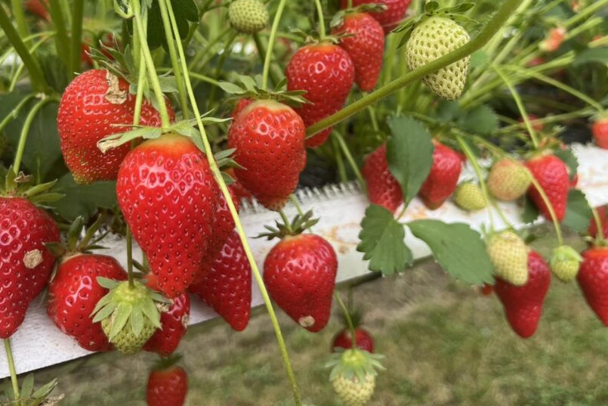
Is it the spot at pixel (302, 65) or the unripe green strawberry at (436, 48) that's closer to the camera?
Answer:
The unripe green strawberry at (436, 48).
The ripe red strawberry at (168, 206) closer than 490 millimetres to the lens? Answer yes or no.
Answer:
Yes.
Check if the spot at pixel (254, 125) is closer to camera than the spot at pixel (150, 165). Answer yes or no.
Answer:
No.
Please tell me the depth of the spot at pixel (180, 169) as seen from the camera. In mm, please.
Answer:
213 millimetres.
